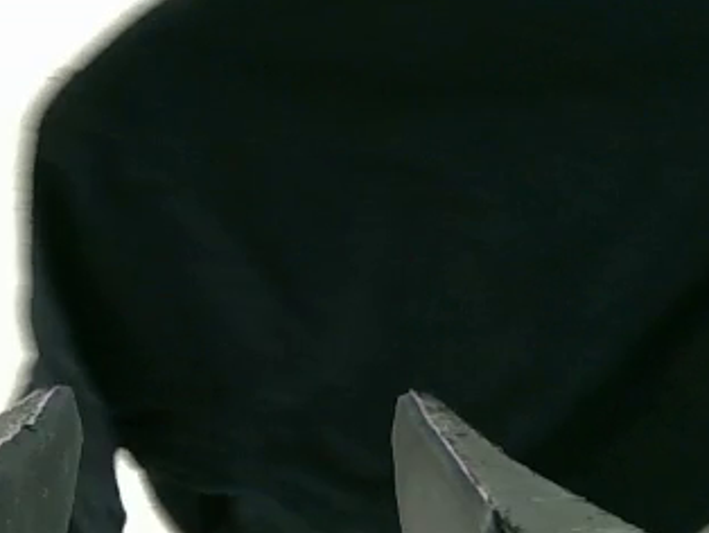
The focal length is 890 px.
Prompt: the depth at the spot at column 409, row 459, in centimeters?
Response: 13.3

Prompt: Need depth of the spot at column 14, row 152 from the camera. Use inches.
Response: 24.0

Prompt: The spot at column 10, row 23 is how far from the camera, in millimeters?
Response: 690

